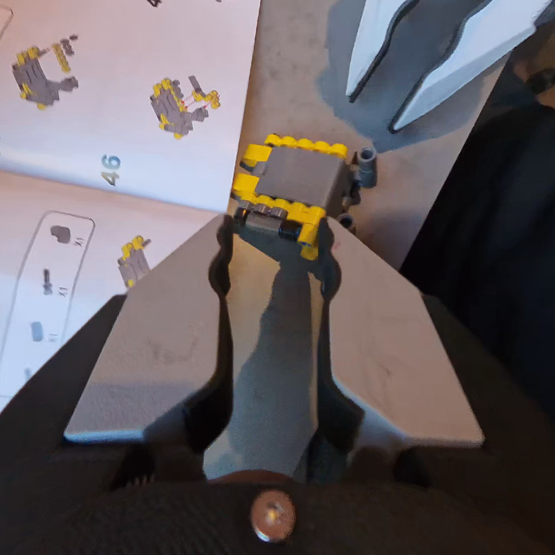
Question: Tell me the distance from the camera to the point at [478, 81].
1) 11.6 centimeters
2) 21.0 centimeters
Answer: 2) 21.0 centimeters

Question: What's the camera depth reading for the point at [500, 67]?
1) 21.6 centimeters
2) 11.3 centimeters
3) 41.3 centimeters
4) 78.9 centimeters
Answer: 1) 21.6 centimeters

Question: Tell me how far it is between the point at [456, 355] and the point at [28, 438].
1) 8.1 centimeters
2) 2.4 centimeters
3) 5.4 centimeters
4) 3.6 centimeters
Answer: 1) 8.1 centimeters

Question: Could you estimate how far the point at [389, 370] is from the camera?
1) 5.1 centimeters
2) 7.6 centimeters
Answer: 2) 7.6 centimeters

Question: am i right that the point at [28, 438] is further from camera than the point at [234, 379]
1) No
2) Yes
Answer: 1) No

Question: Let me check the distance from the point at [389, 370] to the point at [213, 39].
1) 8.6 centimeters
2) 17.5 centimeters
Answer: 2) 17.5 centimeters

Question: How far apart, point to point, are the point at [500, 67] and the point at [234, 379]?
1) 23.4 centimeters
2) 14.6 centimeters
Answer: 1) 23.4 centimeters

